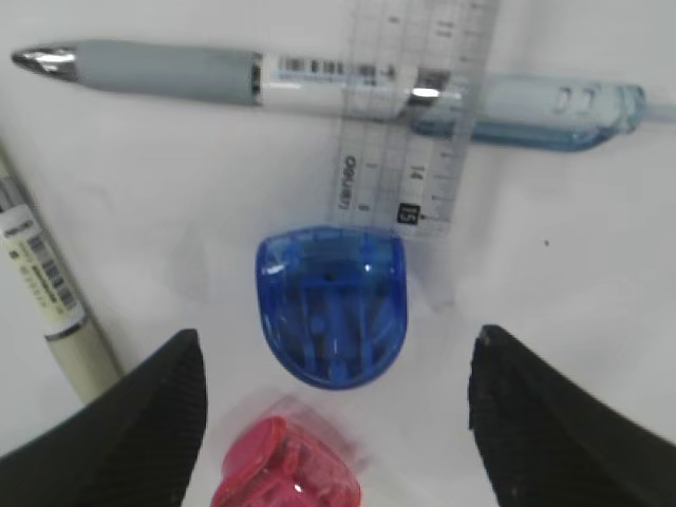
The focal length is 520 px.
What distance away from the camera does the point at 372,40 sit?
110 mm

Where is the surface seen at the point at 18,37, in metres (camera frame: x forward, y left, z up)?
(0.121, 0.074, 0.045)

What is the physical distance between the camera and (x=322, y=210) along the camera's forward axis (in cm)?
13.4

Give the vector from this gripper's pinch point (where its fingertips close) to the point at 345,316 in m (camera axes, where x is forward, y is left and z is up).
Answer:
(0.006, -0.003, 0.005)

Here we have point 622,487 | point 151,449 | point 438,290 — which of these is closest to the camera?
point 622,487

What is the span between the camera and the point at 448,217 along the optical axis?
0.123 metres

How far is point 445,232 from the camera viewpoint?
12.4cm

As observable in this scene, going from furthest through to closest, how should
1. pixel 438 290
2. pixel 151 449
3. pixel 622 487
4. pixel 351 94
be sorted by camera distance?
pixel 438 290 > pixel 351 94 > pixel 151 449 > pixel 622 487

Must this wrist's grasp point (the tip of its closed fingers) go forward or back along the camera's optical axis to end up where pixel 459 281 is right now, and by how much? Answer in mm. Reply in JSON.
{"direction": "forward", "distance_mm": 19}

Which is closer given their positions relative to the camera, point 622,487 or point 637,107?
point 622,487

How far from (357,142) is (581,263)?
69 millimetres

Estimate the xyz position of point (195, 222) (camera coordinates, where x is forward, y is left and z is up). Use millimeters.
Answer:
(137, 38, 3)

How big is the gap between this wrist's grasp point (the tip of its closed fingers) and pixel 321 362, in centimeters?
1.3

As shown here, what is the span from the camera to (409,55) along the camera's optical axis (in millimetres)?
110

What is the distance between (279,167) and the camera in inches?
5.13

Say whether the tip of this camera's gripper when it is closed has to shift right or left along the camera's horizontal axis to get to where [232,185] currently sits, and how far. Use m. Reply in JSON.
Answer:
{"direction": "left", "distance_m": 0.026}

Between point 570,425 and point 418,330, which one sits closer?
point 570,425

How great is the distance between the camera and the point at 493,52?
0.389 ft

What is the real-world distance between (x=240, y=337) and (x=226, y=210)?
39 mm

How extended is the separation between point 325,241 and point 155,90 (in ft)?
0.169

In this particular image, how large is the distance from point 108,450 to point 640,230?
0.128m

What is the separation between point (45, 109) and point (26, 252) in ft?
0.118

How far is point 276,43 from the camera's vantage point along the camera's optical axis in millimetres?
118

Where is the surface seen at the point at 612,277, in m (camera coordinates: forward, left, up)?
(0.138, -0.072, -0.012)

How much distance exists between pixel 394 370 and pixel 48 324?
3.74 inches

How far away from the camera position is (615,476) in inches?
2.54

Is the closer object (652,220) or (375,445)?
(652,220)
